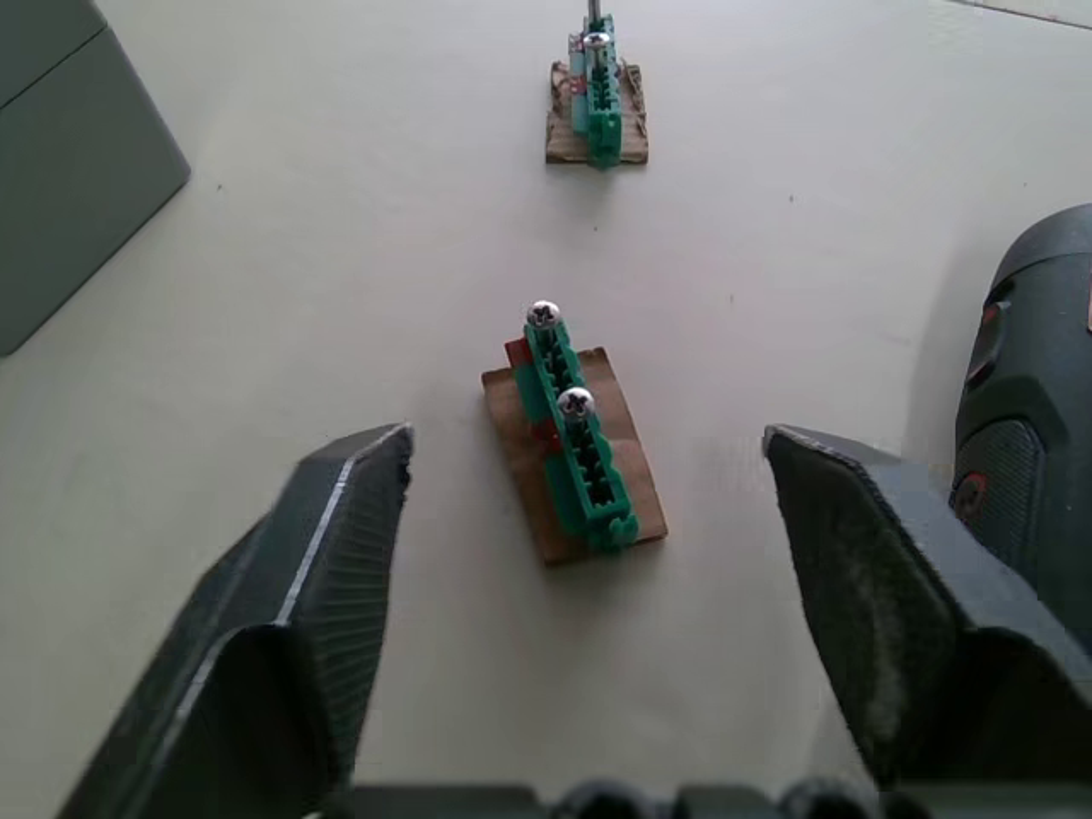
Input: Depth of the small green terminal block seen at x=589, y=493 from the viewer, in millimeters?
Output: Around 114 millimeters
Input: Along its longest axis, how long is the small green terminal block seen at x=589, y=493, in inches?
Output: Around 1.9 inches
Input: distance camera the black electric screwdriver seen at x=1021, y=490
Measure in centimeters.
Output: Around 9.9 centimeters
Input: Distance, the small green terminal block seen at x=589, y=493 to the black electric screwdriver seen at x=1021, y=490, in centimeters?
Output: Around 6.6 centimeters
